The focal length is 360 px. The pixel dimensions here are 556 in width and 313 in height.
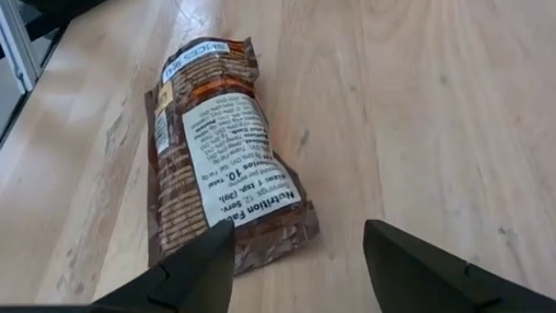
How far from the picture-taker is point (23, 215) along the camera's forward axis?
23.6cm

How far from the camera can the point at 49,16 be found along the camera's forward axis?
0.402m

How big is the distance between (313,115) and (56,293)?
6.45 inches

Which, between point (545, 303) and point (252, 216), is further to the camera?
point (252, 216)

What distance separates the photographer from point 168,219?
0.152 meters

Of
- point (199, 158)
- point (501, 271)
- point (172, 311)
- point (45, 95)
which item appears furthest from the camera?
point (45, 95)

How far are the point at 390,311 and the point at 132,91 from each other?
0.759ft

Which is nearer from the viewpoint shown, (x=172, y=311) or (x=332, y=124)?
(x=172, y=311)

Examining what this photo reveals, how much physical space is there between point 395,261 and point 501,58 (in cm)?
10.1

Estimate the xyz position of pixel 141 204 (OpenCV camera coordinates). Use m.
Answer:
(-0.074, 0.026, 0.188)

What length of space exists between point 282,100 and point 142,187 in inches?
3.59

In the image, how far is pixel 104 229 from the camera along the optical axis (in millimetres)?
190

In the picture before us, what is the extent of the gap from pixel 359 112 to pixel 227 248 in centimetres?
9.3

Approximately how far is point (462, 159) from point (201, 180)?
0.101 m

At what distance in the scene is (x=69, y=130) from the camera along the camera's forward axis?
0.269m

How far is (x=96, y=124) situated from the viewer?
25.5cm

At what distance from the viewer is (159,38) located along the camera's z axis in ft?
0.926

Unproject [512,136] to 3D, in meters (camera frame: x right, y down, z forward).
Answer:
(0.079, -0.007, 0.122)

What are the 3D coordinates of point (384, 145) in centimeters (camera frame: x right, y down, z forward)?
(4.2, -0.4, 14.2)

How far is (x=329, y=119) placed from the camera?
16.1 cm

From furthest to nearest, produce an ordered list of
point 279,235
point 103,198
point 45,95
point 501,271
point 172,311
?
point 45,95, point 103,198, point 279,235, point 501,271, point 172,311

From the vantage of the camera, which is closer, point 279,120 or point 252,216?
point 252,216

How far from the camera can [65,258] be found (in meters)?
0.192
